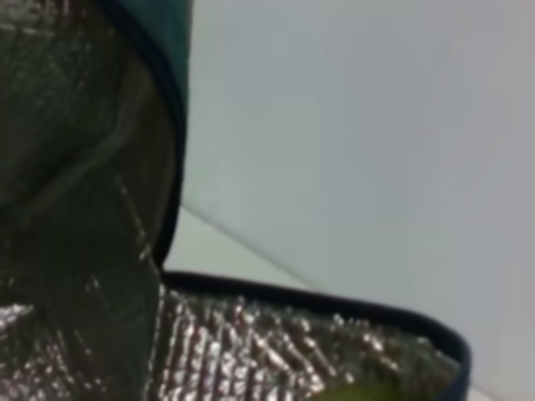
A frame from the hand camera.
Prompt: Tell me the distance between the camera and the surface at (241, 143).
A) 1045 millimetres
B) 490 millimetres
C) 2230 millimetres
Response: B

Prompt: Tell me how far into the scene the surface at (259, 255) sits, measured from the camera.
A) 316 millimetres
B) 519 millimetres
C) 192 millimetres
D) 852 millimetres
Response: B

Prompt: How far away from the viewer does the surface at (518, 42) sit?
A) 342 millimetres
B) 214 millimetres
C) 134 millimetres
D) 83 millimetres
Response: A

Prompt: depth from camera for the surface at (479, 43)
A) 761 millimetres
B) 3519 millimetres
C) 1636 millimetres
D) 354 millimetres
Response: D

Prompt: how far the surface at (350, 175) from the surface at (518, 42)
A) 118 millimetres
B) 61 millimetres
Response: A

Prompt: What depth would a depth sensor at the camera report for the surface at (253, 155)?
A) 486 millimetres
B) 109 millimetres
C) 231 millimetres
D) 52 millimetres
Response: A

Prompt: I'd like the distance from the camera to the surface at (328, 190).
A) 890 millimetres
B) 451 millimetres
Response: B

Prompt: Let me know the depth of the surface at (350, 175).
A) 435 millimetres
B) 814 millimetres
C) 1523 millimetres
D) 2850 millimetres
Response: A

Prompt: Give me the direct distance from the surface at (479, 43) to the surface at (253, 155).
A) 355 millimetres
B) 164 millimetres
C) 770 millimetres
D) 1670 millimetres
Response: B

